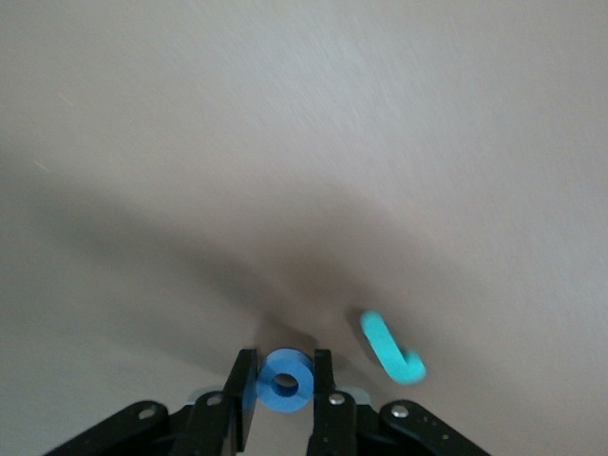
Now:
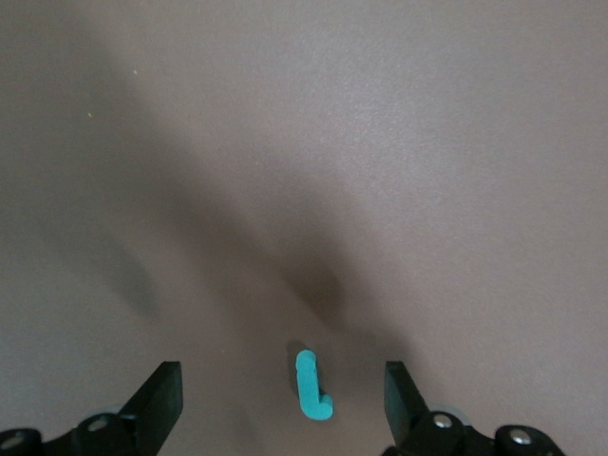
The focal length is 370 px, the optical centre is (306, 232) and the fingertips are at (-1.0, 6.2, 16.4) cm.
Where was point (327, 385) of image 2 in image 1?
[405, 340]
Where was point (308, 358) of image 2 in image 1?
[373, 320]
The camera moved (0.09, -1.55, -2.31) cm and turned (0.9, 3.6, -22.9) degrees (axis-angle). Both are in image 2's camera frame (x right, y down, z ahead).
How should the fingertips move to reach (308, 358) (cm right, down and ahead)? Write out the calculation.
Same point in image 1: (373, 320)
Lens distortion: small
Without the rotation = (373, 320) rotated by (-0.9, -3.6, 22.9) degrees = (310, 340)
Parallax in y = 340 - 358 = -18 px
Pixels from centre = 340 - 232 = 108 px
Depth = (focal length · move down - pixels from centre · move ahead) / parallax = (370 · (-1.55) - 108 · (-2.31)) / (-18) = (-573.5 - (-249.48)) / (-18) = -324.02 / (-18) = 18.0 cm
Right of the camera = (x - centre x) · depth / focal length = (308 - 306) · 18.0 / 370 = 0.1 cm
Down from the camera = (y - centre y) · depth / focal length = (358 - 232) · 18.0 / 370 = 6.1 cm
From the fingertips = (right, down, depth) - fingertips = (0.1, 6.1, 18.0) - (-1.0, 6.2, 16.4) = (1.1, -0.1, 1.6) cm
Between the fingers? no
